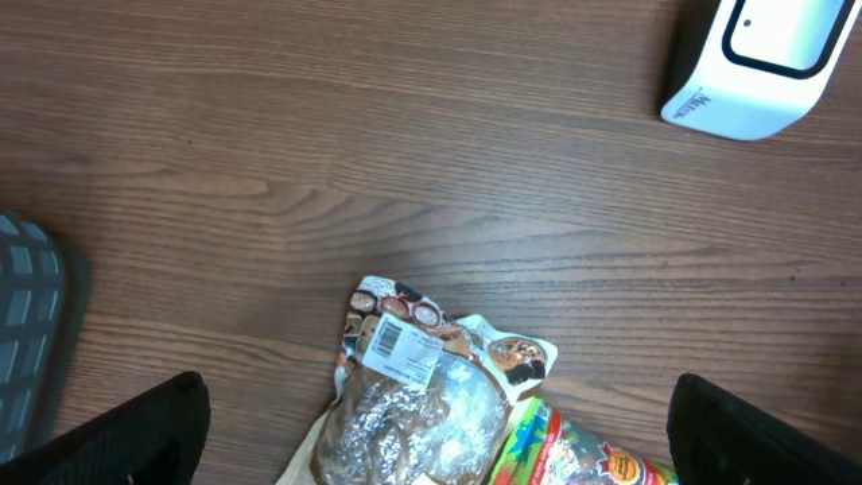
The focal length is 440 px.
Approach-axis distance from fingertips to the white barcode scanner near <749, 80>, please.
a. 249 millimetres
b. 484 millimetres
a.
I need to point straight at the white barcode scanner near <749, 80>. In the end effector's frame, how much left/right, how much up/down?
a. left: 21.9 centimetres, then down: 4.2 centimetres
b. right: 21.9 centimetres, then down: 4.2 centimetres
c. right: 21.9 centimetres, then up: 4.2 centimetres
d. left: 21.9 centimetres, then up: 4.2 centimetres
c.
